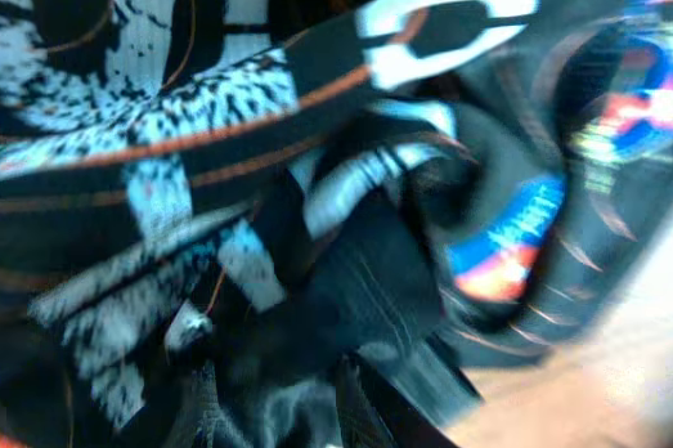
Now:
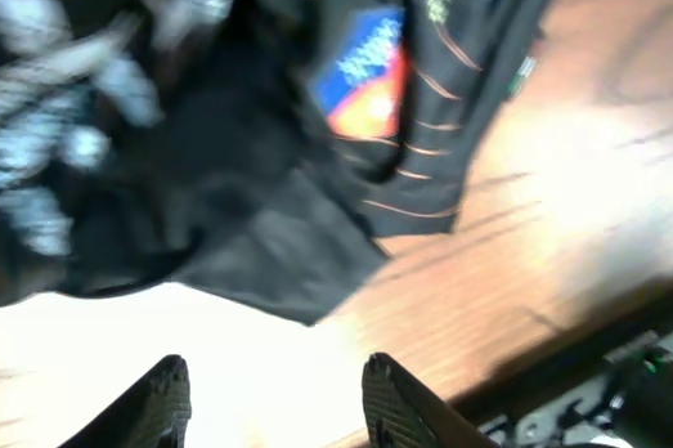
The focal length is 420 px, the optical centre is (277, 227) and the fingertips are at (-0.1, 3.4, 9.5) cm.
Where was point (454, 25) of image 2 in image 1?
[616, 195]
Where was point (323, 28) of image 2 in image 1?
[482, 197]
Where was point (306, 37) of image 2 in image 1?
[461, 205]
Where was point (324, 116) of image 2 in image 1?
[454, 276]
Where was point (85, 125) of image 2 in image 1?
[195, 302]
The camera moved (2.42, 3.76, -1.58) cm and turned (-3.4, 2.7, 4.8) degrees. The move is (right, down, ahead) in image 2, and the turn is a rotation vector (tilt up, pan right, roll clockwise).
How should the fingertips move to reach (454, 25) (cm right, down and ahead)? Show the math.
Match in image 1: (616, 195)
Lens distortion: small
Without the rotation = (616, 195) rotated by (3.4, -2.7, -4.8) degrees = (582, 145)
Shift in x = 582 − 454 = 128 px
Pixels from centre = 582 − 277 = 305 px
Depth = (focal length × move right − pixels from centre × move ahead) / shift = (420 × 2.42 − 305 × (-1.58)) / 128 = (1016.4 − (-481.9)) / 128 = 1498.3 / 128 = 11.7 cm
Right of the camera = (x − centre x) × depth / focal length = (454 − 277) × 11.7 / 420 = 4.9 cm
Down from the camera = (y − centre y) × depth / focal length = (25 − 227) × 11.7 / 420 = -5.6 cm
From the fingertips = (right, down, depth) − fingertips = (4.9, -5.6, 11.7) − (-0.1, 3.4, 9.5) = (5.0, -9.0, 2.2) cm
Between the fingers? no
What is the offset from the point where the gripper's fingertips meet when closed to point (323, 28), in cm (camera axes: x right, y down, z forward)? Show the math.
Match in image 1: (482, 197)
Lens distortion: small
Without the rotation = (482, 197) rotated by (3.4, -2.7, -4.8) degrees = (455, 157)
Shift in x = 455 − 323 = 132 px
Pixels from centre = 455 − 277 = 178 px
Depth = (focal length × move right − pixels from centre × move ahead) / shift = (420 × 2.42 − 178 × (-1.58)) / 132 = (1016.4 − (-281.24)) / 132 = 1297.64 / 132 = 9.8 cm
Right of the camera = (x − centre x) × depth / focal length = (323 − 277) × 9.8 / 420 = 1.1 cm
Down from the camera = (y − centre y) × depth / focal length = (28 − 227) × 9.8 / 420 = -4.6 cm
From the fingertips = (right, down, depth) − fingertips = (1.1, -4.6, 9.8) − (-0.1, 3.4, 9.5) = (1.2, -8.0, 0.3) cm
Between the fingers? no
